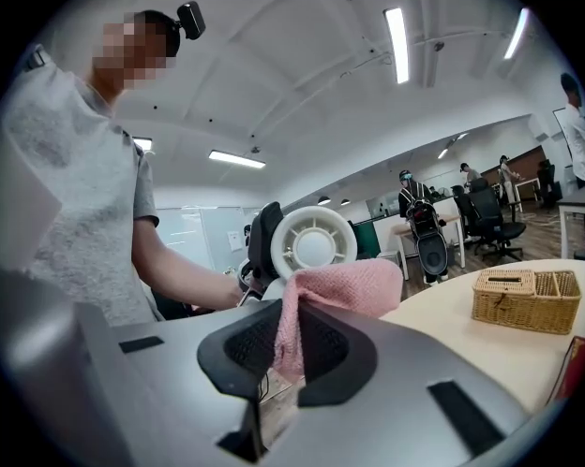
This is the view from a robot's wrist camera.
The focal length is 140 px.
3D dist the surface at (223, 226) to the pink cloth near (342, 288) (meters)	3.61
foreground pick, the pink cloth near (342, 288) vs the surface at (210, 139)	pink cloth near (342, 288)
3D dist the surface at (251, 121) to the surface at (291, 142) (meters)	1.23
farther from lens, the surface at (416, 166) or the surface at (173, 233)	surface at (416, 166)
the surface at (291, 142) vs the surface at (328, 107) nearer	surface at (328, 107)
estimated 3D distance, the surface at (173, 233) to the surface at (416, 166) (meters)	6.71
